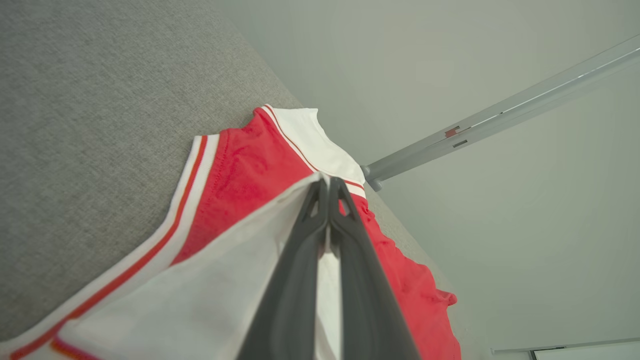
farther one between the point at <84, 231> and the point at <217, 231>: the point at <217, 231>
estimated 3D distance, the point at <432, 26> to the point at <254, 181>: 50.9 cm
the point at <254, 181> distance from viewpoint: 18.8 cm
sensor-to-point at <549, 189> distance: 63.7 cm
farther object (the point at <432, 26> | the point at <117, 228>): the point at <432, 26>
